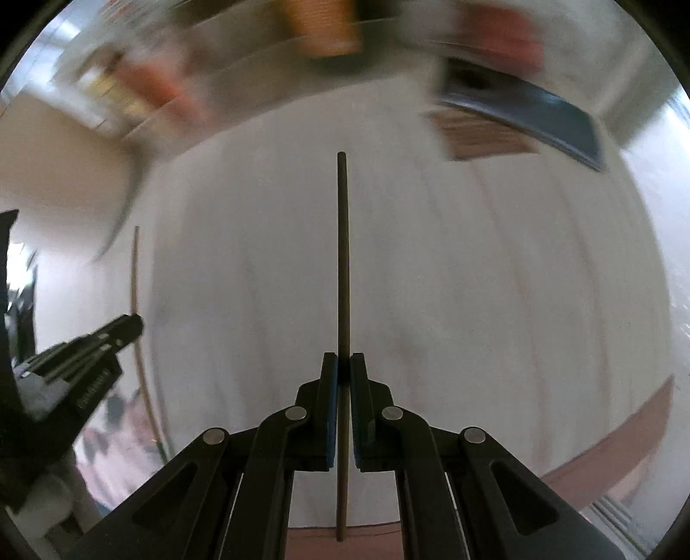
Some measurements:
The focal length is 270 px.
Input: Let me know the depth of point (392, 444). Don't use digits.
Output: Seven centimetres
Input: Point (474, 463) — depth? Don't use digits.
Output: Five centimetres
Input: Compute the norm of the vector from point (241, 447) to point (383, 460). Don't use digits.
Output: Four centimetres
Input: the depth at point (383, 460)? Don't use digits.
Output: Six centimetres
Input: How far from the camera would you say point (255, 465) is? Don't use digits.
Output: Five centimetres
